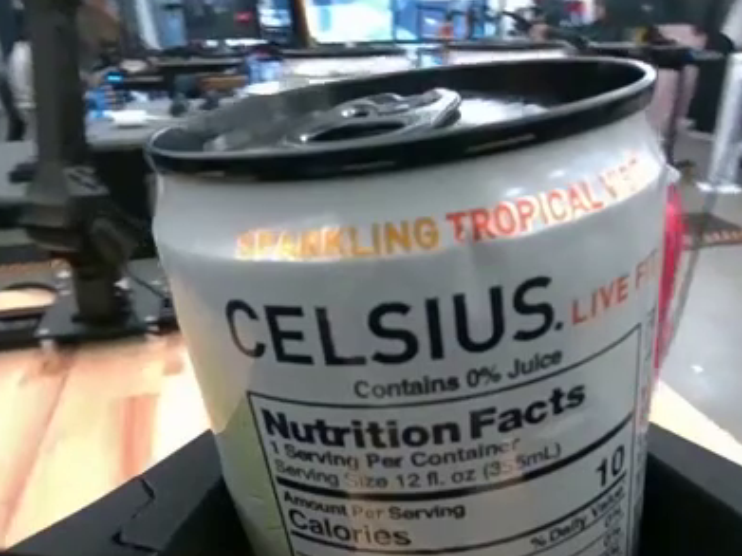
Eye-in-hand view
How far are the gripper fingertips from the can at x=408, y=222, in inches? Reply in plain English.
The can at x=408, y=222 sits 2.5 inches from the gripper's fingertips.
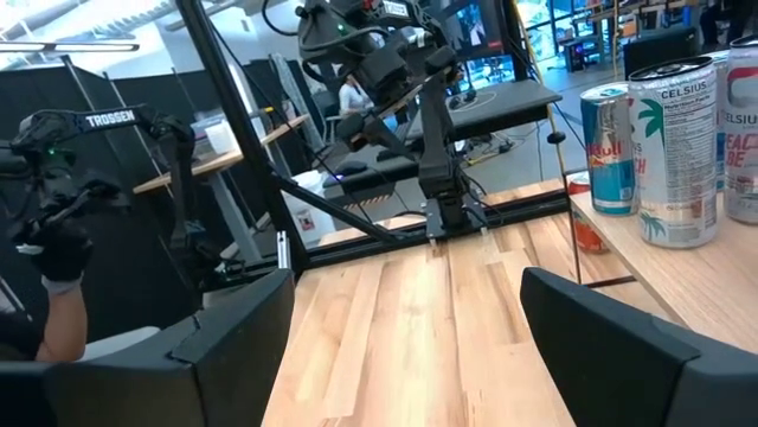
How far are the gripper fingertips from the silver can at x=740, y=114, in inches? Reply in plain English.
The silver can at x=740, y=114 sits 14.4 inches from the gripper's fingertips.
